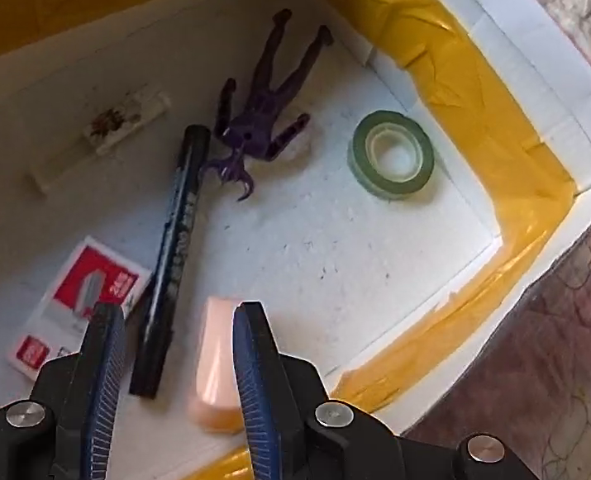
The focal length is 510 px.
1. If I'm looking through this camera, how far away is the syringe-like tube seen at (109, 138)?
about 0.242 m
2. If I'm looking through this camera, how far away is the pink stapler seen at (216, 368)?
about 0.197 m
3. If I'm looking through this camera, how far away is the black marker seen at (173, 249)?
about 0.232 m
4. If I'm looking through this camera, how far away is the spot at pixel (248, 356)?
about 0.105 m
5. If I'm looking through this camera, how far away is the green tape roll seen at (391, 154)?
about 0.274 m
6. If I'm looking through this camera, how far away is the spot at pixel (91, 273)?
about 0.218 m
